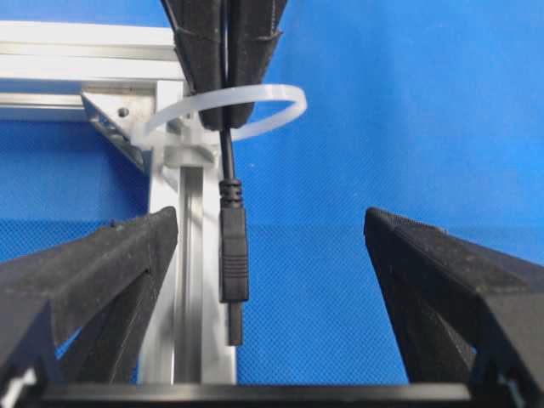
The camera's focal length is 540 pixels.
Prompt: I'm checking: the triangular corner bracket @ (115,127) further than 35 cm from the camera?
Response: no

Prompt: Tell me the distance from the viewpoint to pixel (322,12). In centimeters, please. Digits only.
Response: 28.3

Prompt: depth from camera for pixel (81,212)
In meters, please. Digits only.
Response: 0.211

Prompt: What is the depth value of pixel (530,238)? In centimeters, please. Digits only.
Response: 23.0

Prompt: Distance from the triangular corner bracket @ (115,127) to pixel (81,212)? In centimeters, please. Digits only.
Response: 3.6

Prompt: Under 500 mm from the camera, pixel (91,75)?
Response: yes

